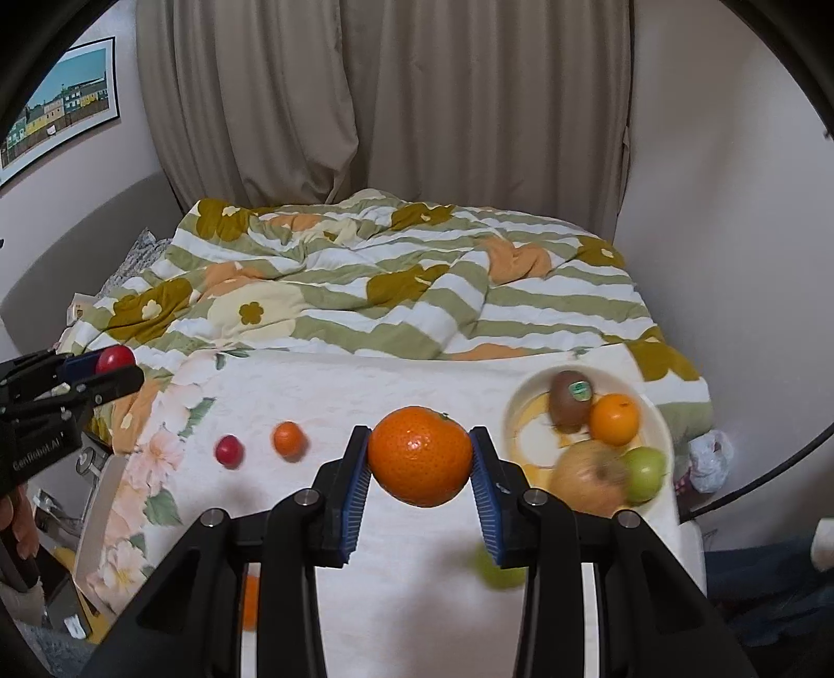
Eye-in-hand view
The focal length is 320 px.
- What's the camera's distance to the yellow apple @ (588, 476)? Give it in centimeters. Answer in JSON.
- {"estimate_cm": 21.1}
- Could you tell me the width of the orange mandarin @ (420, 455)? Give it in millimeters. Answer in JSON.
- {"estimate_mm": 37}
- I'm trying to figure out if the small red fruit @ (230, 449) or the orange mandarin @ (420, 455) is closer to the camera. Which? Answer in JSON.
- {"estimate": "orange mandarin"}
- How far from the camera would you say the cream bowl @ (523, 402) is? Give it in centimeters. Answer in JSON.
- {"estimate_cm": 32.4}
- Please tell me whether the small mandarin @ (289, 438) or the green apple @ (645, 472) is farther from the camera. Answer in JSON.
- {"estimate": "small mandarin"}
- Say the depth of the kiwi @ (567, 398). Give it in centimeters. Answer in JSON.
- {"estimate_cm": 29.3}
